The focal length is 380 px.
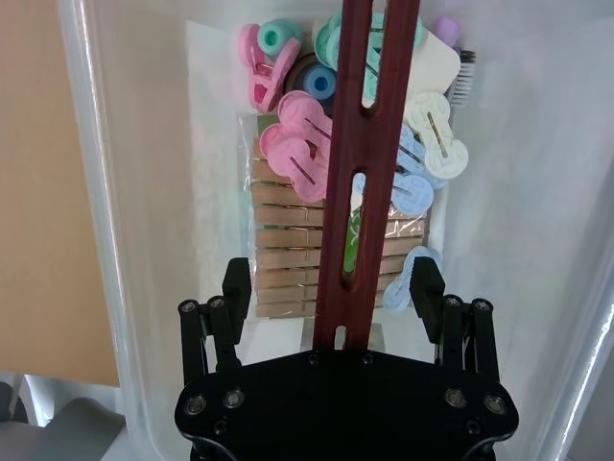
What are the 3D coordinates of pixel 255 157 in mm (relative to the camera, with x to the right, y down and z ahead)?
(-33, -50, 256)

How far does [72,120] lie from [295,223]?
0.727ft

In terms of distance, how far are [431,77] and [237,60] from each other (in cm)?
12.5

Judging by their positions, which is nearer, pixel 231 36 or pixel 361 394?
pixel 361 394

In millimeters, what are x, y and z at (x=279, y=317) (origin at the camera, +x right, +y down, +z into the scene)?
(-19, 67, 292)

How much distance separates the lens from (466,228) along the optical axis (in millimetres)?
288

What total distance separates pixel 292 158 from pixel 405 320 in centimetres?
16.0

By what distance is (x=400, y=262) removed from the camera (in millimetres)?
289

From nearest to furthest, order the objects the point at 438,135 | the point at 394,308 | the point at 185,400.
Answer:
the point at 185,400 < the point at 438,135 < the point at 394,308

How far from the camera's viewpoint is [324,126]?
233 millimetres

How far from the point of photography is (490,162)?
0.266 metres

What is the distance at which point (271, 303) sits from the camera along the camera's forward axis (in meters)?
0.284

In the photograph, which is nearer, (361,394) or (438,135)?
(361,394)

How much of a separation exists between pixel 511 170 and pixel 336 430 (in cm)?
22.5

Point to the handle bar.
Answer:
(366, 144)

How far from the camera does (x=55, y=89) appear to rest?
0.315m

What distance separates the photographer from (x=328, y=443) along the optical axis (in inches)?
3.92

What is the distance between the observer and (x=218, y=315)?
0.149 m
